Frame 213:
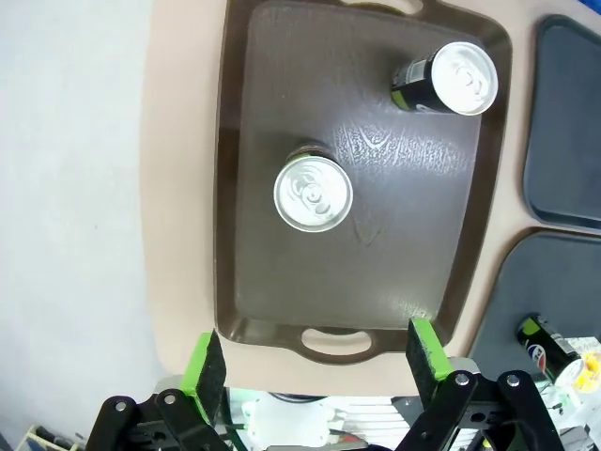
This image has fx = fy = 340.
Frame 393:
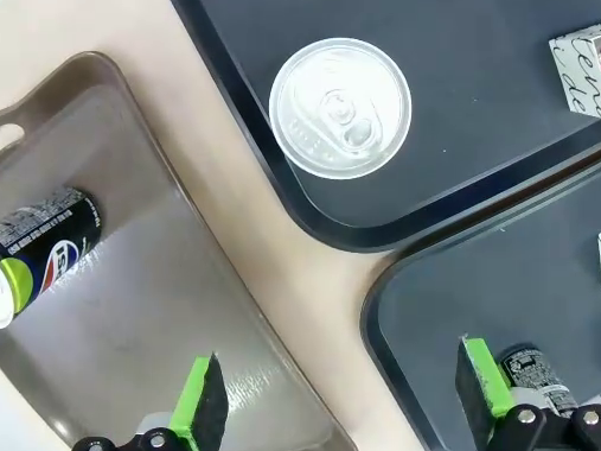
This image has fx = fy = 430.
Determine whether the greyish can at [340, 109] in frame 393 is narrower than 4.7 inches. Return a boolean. true
